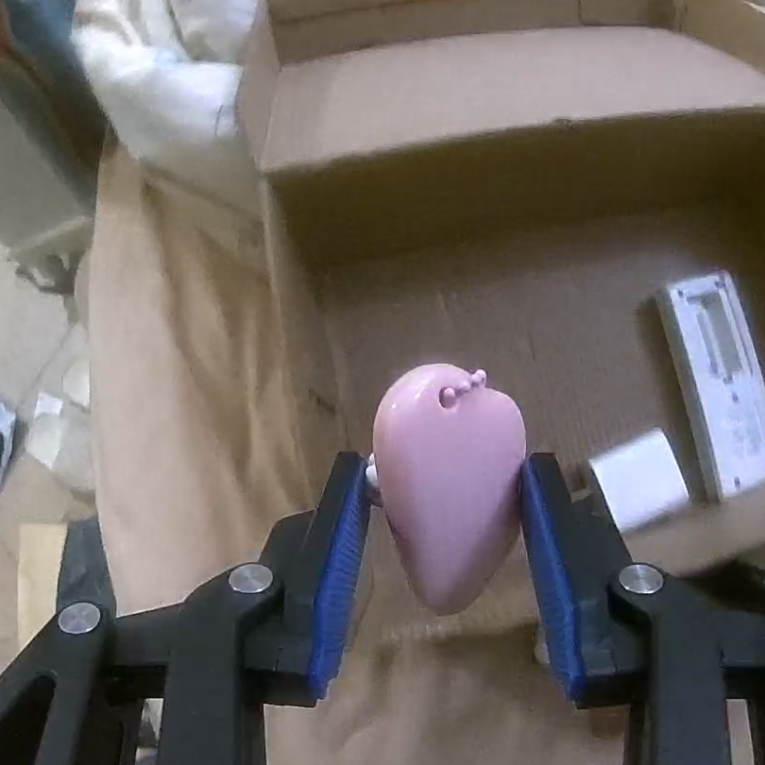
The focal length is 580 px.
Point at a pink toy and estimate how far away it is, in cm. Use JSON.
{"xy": [448, 438], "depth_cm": 10.4}
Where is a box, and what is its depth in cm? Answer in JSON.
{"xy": [489, 157], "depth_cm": 24.5}
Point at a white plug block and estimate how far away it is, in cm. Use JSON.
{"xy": [641, 484], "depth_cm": 26.8}
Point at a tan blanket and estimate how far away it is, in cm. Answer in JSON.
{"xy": [442, 762], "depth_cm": 22.6}
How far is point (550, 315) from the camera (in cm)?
31.9
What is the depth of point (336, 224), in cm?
27.1
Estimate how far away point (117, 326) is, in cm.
36.2
